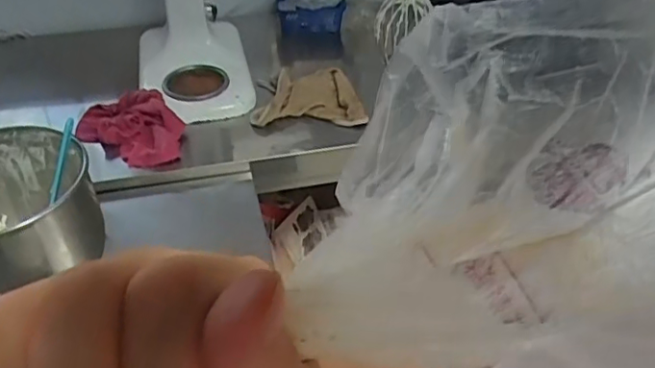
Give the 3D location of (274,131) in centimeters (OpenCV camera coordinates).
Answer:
(-10.9, -10.9, 122.0)

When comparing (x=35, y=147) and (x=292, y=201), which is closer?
(x=35, y=147)

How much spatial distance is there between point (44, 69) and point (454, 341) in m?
1.553

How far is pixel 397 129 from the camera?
0.679 ft

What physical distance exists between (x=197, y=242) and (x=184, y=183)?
12.4 cm

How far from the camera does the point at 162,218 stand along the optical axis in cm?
108.4

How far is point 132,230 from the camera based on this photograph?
1078 millimetres

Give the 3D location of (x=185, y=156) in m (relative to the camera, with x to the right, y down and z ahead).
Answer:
(-0.335, -0.066, 1.385)

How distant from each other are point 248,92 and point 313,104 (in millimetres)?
141

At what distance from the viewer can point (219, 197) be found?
1097mm

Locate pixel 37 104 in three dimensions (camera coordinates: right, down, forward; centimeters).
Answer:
(-76.3, -21.0, 153.5)

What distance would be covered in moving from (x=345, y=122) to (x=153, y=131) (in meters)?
0.386

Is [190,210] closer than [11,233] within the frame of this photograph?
No

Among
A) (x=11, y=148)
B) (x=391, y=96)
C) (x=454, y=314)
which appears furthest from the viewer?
(x=11, y=148)

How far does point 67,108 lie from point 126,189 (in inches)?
23.97

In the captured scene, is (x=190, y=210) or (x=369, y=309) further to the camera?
(x=190, y=210)

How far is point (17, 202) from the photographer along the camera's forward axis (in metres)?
0.860

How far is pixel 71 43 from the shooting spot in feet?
4.568

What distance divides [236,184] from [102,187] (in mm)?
243

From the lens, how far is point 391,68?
19.6 centimetres

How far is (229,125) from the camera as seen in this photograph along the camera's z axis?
1.250m

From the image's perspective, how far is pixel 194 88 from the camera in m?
1.273

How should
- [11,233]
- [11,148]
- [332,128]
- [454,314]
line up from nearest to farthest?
[454,314] → [11,233] → [11,148] → [332,128]
